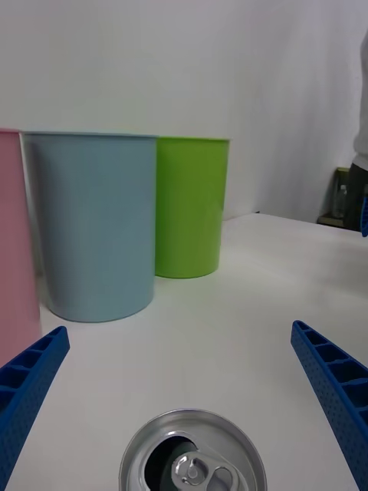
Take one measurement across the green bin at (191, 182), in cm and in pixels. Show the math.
Real span ~ 21.6 cm
Edge pixels: (187, 276), (193, 138)
Apparent span = sqrt((193 - 187)**2 + (276 - 138)**2) = 138 px
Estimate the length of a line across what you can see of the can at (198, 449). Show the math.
Real span ~ 5.0 cm
Edge pixels: (126, 449), (256, 449)
Apparent span = 256 - 126 = 130 px
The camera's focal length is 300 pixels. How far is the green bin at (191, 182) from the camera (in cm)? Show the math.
Distance = focal length * real span / apparent span = 300 * 21.6 / 138 = 47.0 cm
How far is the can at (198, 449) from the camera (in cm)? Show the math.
Distance = focal length * real span / apparent span = 300 * 5.0 / 130 = 11.5 cm
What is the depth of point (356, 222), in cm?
101.9
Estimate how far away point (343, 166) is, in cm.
155.3
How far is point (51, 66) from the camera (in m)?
0.44
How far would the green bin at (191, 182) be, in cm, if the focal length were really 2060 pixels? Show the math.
Distance = focal length * real span / apparent span = 2060 * 21.6 / 138 = 322.4 cm
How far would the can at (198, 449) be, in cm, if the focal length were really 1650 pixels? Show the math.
Distance = focal length * real span / apparent span = 1650 * 5.0 / 130 = 63.5 cm
